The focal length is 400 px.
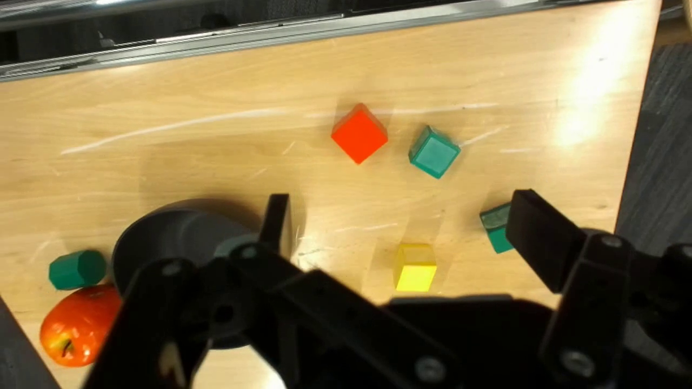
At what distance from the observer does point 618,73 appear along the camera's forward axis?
342 millimetres

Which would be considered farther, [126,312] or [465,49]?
[465,49]

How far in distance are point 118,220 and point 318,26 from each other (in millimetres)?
310

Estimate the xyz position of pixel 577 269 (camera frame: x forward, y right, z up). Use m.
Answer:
(0.092, 0.054, -0.017)

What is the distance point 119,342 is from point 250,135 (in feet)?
1.095

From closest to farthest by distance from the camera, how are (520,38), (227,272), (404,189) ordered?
1. (227,272)
2. (520,38)
3. (404,189)

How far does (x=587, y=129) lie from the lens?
362mm

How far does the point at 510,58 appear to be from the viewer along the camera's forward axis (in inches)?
13.59

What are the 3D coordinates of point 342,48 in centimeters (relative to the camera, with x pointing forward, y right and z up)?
(35.5, -0.4, 13.3)

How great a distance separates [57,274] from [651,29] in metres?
0.624

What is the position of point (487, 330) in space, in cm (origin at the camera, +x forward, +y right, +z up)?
(8.3, 3.0, -2.8)

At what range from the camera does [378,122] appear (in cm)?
37.2

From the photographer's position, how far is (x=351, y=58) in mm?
358

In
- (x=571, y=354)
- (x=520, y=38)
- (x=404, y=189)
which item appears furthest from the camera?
(x=404, y=189)

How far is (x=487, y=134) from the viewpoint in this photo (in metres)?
0.372

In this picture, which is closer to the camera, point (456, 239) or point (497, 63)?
point (497, 63)

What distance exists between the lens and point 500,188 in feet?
1.283

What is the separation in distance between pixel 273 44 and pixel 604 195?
0.346m

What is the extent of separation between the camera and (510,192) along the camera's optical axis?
0.392 metres

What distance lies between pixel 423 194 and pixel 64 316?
1.311ft

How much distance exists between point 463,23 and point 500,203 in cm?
17.5

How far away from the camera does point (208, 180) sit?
1.375ft

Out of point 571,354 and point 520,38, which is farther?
point 520,38
